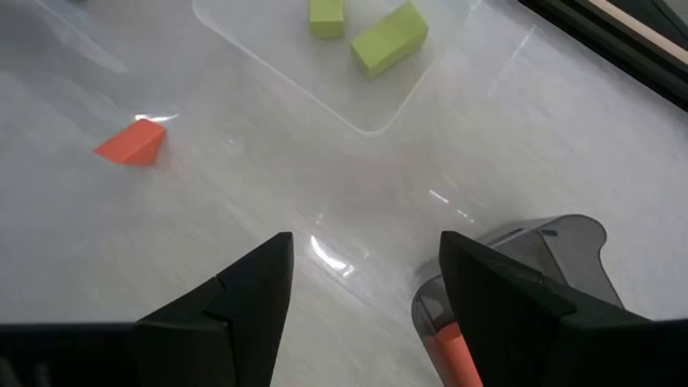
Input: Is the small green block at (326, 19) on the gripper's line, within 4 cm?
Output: no
